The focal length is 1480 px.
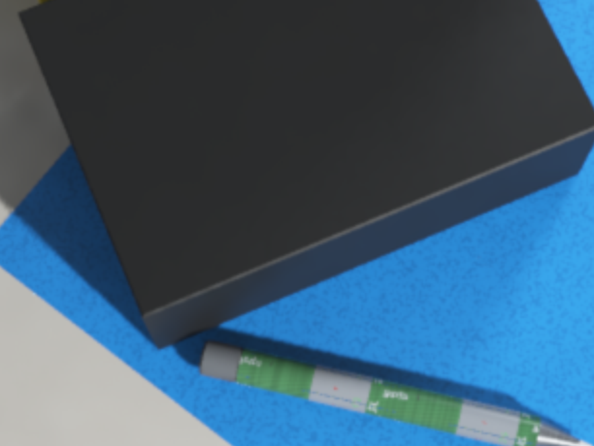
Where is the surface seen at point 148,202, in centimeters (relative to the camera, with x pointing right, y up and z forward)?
(-4.9, 0.7, 48.7)

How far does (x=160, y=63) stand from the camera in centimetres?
50.1

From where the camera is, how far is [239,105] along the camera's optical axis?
0.50m

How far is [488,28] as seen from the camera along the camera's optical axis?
50.3 cm

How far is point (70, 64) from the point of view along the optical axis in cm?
50.2

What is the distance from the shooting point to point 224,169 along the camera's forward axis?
1.607 feet

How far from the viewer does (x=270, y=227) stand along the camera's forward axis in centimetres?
48.4

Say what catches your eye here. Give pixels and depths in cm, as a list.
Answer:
- marker (383, 398): 50.7 cm
- box (311, 92): 49.7 cm

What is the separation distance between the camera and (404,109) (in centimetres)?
49.5

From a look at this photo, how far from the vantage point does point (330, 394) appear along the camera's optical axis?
50.9 cm

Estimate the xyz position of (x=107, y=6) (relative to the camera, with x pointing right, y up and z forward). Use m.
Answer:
(-0.065, 0.074, 0.508)
